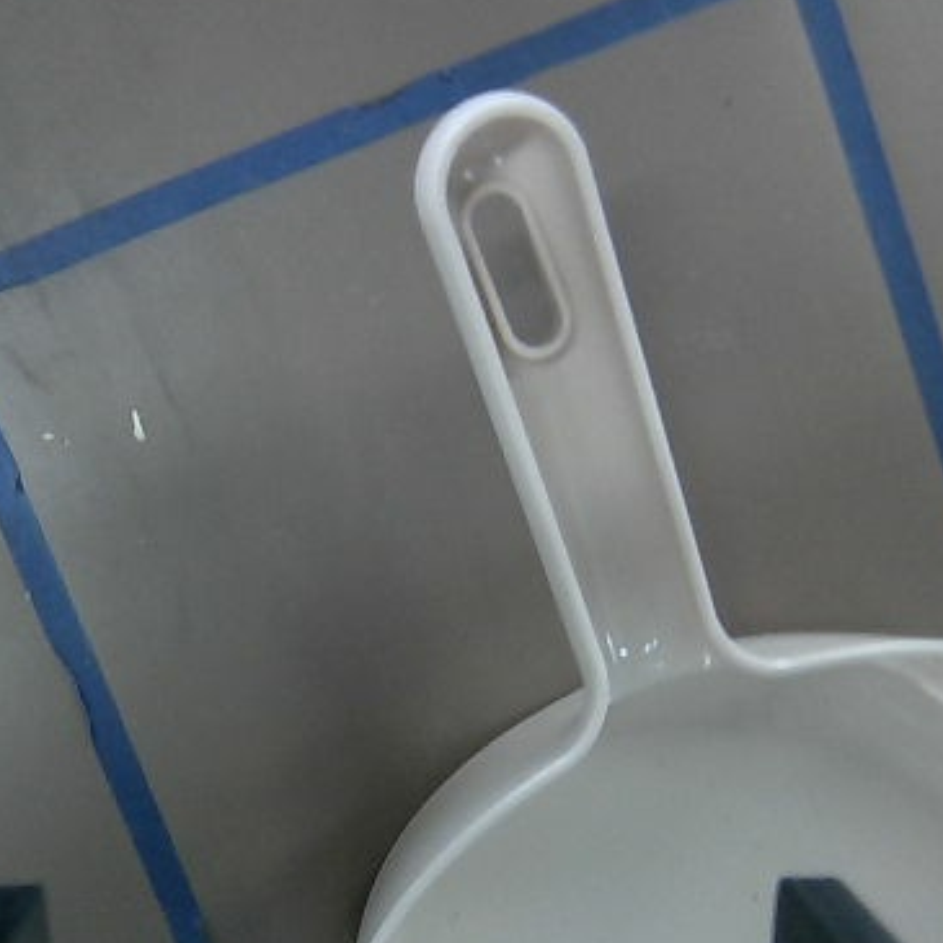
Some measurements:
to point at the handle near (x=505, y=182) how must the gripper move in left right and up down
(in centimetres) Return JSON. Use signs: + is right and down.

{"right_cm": 2.1, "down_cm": -10.1}

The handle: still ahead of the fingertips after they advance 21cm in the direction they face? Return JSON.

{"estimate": false}

